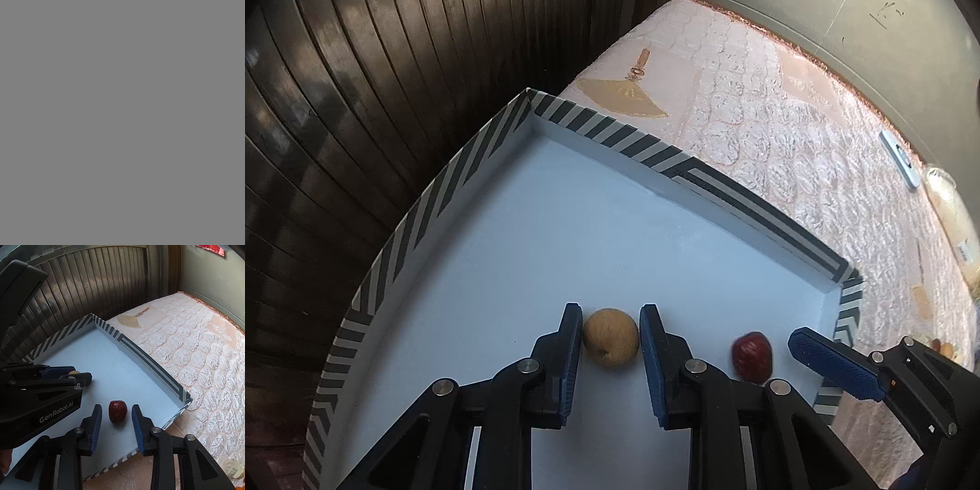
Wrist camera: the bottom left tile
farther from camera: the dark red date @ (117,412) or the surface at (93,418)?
dark red date @ (117,412)
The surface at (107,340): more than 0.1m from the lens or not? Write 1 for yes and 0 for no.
1
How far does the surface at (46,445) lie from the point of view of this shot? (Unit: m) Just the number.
0.050
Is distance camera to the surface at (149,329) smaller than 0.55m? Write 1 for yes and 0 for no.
1
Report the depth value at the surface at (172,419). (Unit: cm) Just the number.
10.4
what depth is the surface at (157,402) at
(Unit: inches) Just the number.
5.4
